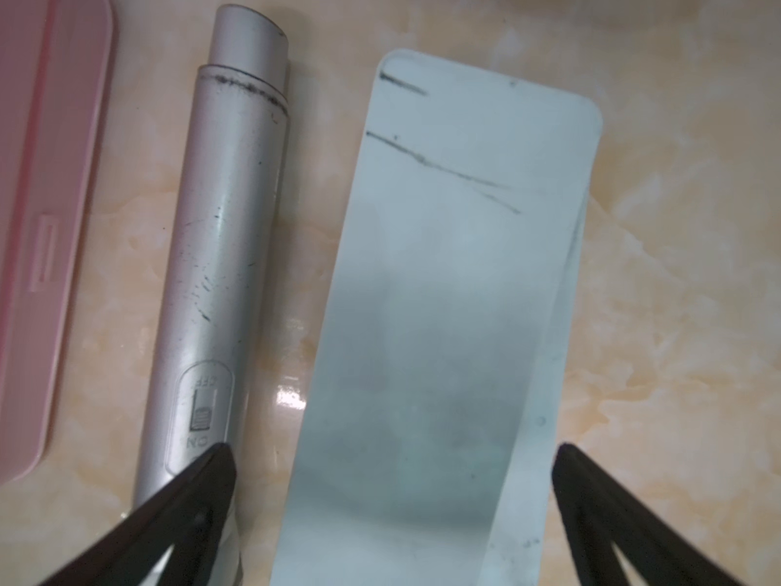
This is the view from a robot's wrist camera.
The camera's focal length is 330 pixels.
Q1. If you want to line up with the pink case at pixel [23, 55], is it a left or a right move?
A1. Left.

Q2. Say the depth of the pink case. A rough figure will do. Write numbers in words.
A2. Ten centimetres.

